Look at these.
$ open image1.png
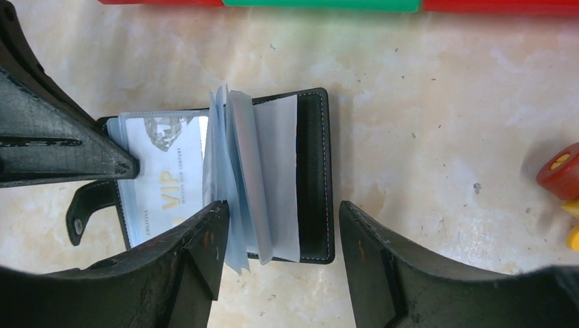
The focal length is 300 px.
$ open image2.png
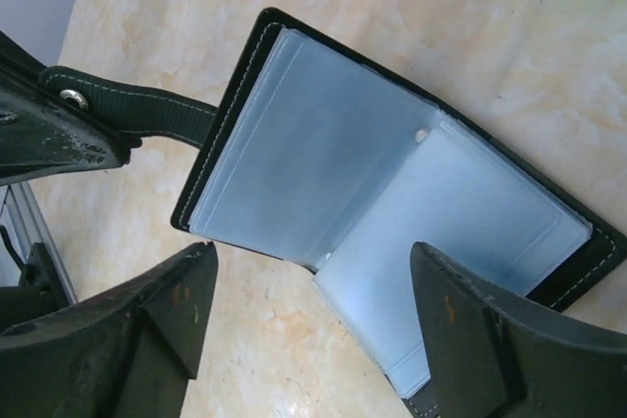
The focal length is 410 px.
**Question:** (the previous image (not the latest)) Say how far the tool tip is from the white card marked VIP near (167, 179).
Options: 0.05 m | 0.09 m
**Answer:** 0.09 m

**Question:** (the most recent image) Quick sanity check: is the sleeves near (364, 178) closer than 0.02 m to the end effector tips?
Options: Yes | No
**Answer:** No

